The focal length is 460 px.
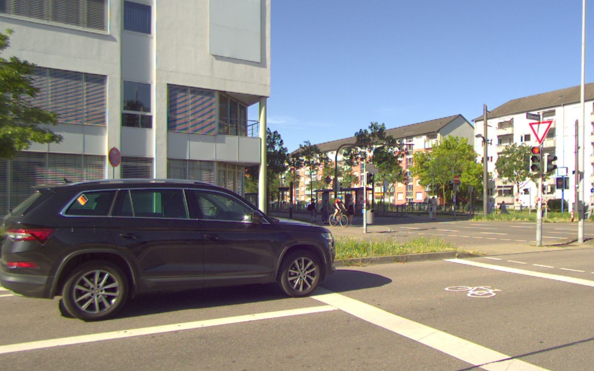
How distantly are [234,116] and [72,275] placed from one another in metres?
21.7

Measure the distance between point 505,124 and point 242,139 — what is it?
59637 millimetres

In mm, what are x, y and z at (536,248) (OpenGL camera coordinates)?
(6971, -1748, -13044)

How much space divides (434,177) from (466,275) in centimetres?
6489

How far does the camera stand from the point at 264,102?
2548 centimetres

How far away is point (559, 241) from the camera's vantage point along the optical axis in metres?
15.2

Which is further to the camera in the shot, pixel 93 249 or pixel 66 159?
pixel 66 159

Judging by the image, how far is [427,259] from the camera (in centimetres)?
1061

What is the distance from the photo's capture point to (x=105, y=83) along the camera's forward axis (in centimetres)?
2175

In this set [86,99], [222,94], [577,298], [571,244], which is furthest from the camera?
[222,94]

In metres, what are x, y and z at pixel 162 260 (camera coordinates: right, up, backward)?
(-1.69, -0.91, -5.95)

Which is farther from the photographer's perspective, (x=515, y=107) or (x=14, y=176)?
(x=515, y=107)

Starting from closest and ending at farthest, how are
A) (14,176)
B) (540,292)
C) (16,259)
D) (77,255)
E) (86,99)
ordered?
(16,259)
(77,255)
(540,292)
(14,176)
(86,99)

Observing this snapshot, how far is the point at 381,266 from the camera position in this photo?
9.46 meters

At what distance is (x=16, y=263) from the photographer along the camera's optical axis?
5.38m

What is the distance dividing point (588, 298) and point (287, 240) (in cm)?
460

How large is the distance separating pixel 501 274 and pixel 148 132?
59.9 feet

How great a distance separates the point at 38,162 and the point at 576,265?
67.2 feet

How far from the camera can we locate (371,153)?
4695cm

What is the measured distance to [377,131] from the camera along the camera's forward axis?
45467 mm

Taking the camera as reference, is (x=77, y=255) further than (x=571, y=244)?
No

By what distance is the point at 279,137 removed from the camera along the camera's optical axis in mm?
40606

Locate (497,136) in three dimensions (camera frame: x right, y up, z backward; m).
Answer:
(33.34, 7.88, -75.26)
